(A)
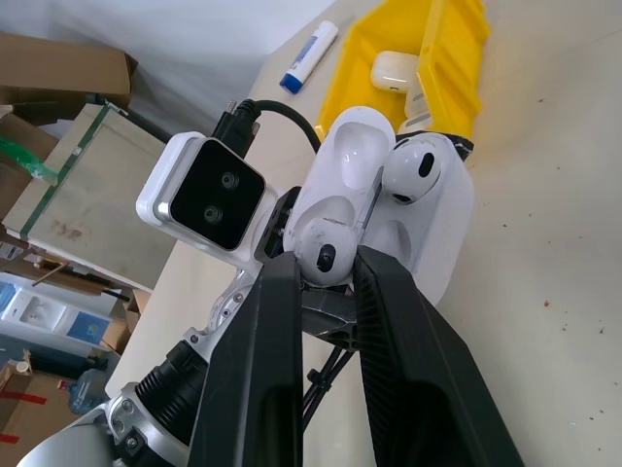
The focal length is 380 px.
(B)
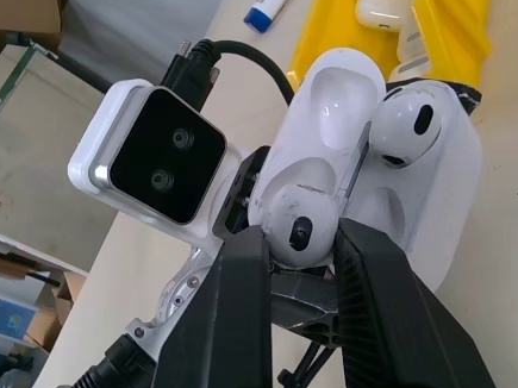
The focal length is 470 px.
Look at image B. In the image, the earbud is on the right.
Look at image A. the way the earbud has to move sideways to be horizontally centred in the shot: left.
